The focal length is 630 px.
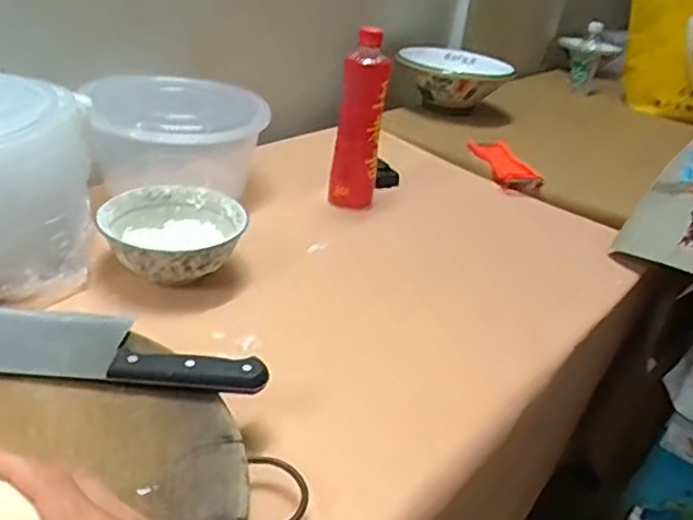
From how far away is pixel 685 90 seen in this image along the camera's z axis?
1463 mm

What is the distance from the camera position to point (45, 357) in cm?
46.2

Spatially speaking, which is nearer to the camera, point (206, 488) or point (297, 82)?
point (206, 488)

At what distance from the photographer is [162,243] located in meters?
0.696

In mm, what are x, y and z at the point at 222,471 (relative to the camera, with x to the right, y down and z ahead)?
(-79, 134, 402)

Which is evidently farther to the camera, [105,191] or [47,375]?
[105,191]

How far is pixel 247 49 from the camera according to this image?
118.3cm

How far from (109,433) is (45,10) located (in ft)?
2.129

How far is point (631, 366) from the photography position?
900 mm

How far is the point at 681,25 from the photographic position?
1.272 meters

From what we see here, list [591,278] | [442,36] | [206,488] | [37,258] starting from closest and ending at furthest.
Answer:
[206,488] < [37,258] < [591,278] < [442,36]

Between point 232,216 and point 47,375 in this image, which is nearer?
point 47,375

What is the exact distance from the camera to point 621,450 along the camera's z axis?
0.977m

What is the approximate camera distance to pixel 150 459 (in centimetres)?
40.5

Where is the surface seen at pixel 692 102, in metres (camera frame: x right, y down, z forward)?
(0.803, -0.366, 1.468)

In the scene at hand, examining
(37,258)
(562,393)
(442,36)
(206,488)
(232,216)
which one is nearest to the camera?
(206,488)

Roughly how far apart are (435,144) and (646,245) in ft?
1.901

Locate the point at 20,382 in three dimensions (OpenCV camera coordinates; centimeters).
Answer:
(-22.9, 8.6, 44.4)

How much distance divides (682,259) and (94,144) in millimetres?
730

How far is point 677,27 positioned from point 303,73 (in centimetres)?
78.2

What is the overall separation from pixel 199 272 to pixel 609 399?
2.150 feet

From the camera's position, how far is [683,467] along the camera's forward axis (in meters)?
0.847

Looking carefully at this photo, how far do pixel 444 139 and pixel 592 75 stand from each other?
58.8cm
